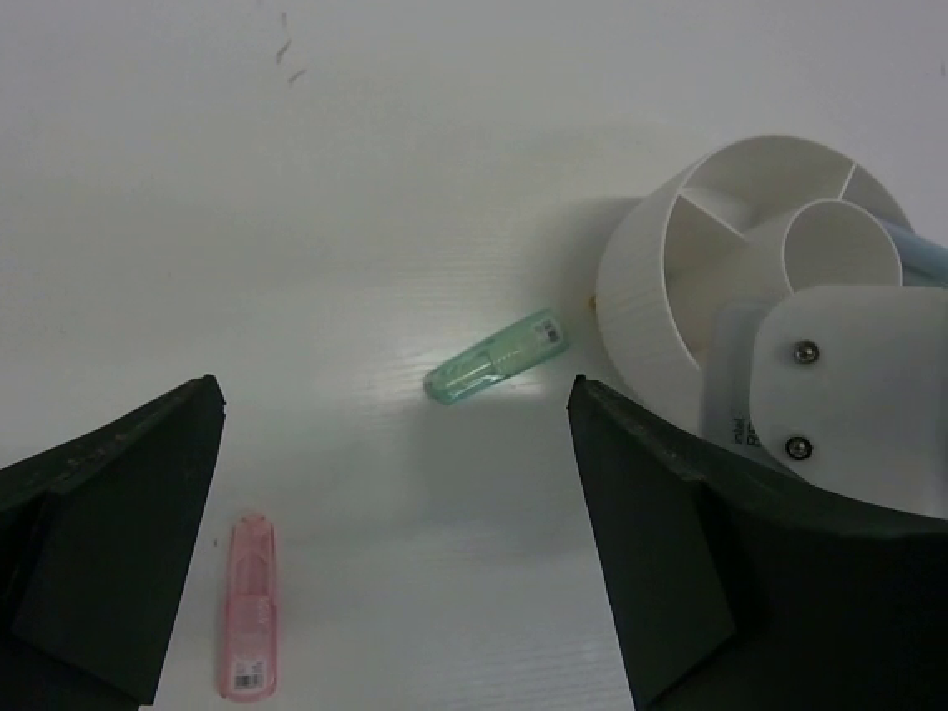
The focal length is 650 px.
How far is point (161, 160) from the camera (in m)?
0.354
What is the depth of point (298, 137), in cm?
37.1
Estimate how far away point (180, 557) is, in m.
0.124
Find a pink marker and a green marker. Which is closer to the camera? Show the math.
Pink marker: at (251, 607), depth ≈ 31.7 cm
Green marker: at (495, 357), depth ≈ 36.0 cm
Depths: 31.7 < 36.0
Closer: pink marker
